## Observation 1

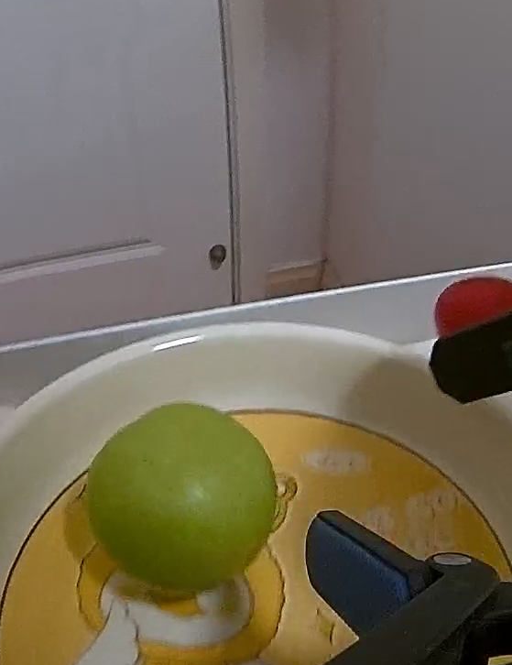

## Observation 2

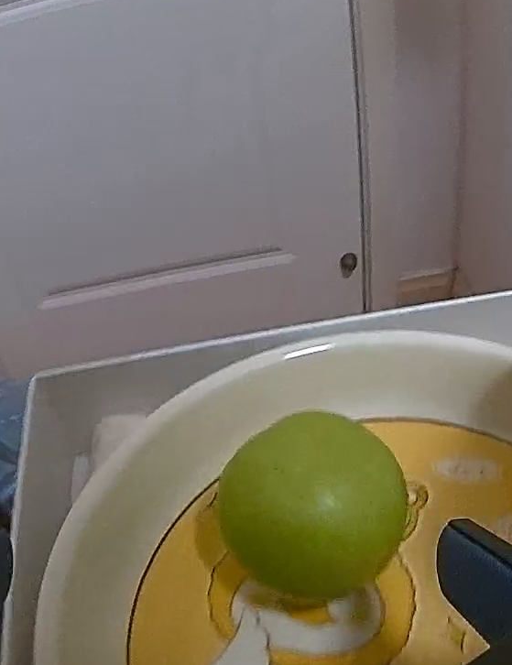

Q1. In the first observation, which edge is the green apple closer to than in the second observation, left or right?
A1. Left

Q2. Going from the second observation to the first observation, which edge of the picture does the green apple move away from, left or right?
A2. Right

